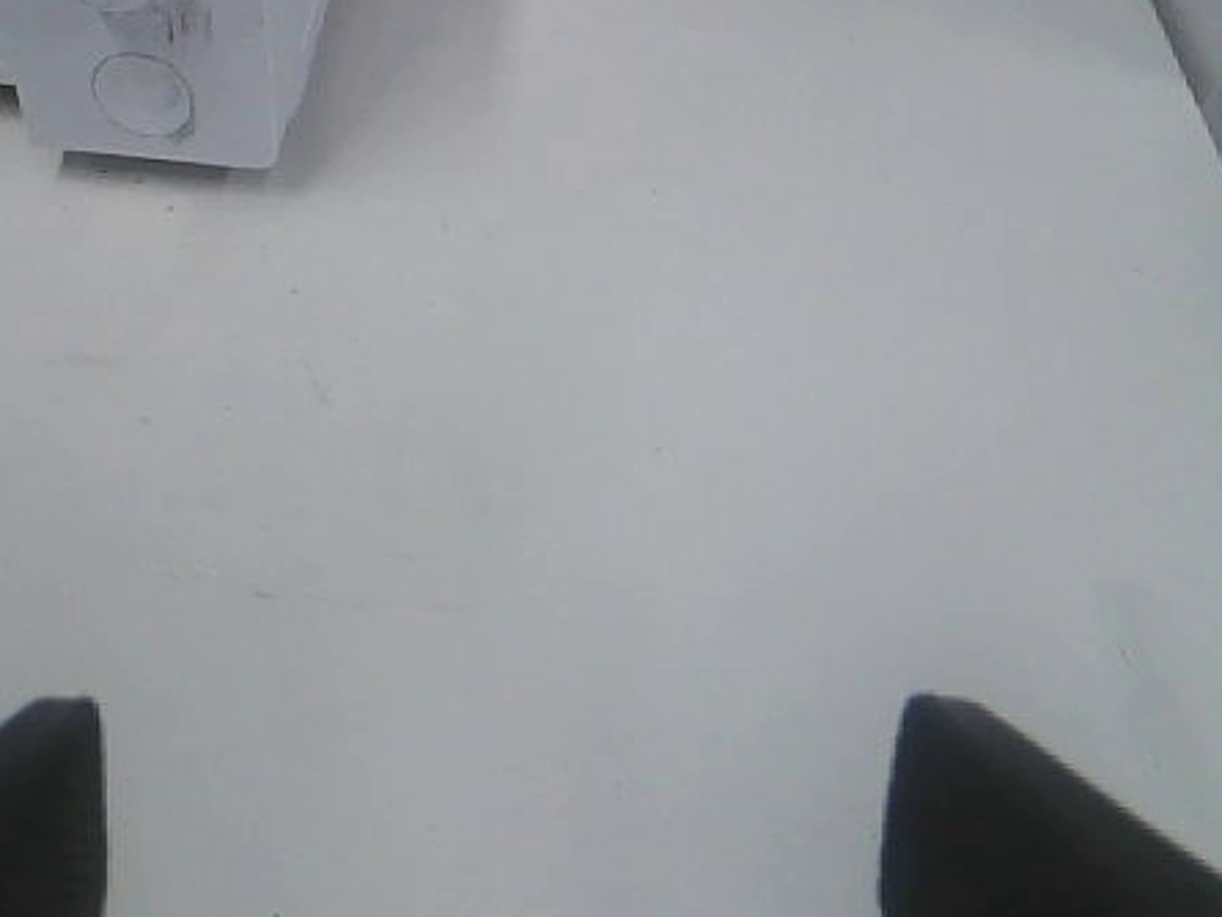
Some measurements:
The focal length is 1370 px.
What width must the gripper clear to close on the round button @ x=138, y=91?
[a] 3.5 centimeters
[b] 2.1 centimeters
[a] 3.5 centimeters
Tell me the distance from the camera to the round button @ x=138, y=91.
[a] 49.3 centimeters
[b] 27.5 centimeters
[a] 49.3 centimeters
